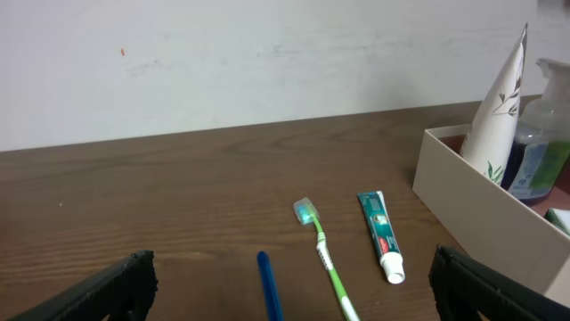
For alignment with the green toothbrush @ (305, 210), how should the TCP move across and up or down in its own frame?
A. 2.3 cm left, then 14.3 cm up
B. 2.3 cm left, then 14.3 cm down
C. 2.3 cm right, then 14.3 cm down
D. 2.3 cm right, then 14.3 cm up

C

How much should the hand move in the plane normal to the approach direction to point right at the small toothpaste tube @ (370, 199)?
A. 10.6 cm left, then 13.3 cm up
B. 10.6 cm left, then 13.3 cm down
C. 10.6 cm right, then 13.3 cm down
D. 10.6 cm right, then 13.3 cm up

C

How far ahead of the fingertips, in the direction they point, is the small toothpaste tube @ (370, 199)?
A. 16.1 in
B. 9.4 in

B

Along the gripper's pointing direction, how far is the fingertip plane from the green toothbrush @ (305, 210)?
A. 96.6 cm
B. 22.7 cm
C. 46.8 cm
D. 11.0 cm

B

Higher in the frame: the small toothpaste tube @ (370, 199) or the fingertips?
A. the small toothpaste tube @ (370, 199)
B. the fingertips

A

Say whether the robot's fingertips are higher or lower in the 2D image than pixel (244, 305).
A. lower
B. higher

B

